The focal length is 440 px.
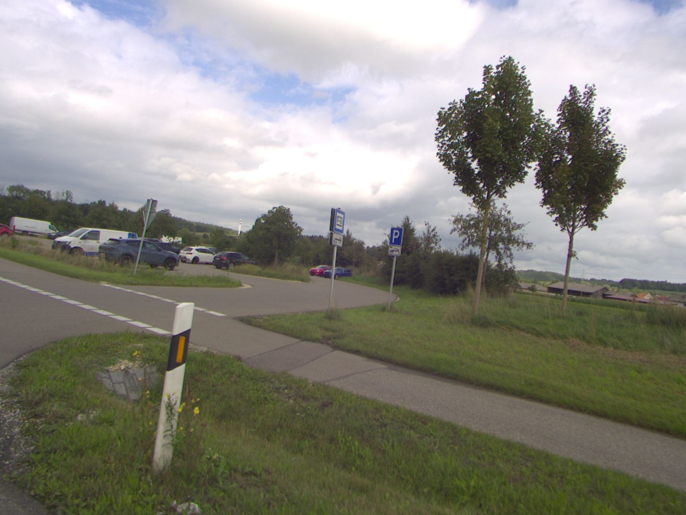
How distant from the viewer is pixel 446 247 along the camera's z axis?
28.9 meters

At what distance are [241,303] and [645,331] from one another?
11.1m

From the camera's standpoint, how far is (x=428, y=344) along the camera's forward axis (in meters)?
9.50

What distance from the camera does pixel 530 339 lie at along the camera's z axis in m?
10.6

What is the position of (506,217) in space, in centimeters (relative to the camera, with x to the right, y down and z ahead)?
(837, -198, 2267)

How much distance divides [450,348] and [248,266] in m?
26.9

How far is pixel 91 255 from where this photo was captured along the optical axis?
2253 cm

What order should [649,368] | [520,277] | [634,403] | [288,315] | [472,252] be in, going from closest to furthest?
[634,403] → [649,368] → [288,315] → [520,277] → [472,252]

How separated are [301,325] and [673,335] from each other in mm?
9086

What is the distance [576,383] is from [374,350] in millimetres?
3700

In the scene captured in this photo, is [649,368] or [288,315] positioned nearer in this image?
[649,368]

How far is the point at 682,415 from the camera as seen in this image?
255 inches

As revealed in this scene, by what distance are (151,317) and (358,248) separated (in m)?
48.7

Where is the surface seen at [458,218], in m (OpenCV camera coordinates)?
(6.16, -1.98, 23.61)

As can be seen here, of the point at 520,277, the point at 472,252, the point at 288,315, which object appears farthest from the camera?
the point at 472,252

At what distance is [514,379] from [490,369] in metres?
0.47

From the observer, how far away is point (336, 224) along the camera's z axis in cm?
1188

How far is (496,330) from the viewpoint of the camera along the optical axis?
448 inches

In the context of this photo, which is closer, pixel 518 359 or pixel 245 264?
pixel 518 359

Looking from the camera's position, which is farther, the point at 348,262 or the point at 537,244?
the point at 348,262

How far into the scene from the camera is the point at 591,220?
1469cm

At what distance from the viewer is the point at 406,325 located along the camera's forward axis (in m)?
11.6

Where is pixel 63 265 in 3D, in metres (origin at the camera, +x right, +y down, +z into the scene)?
(-12.62, 0.34, 20.19)
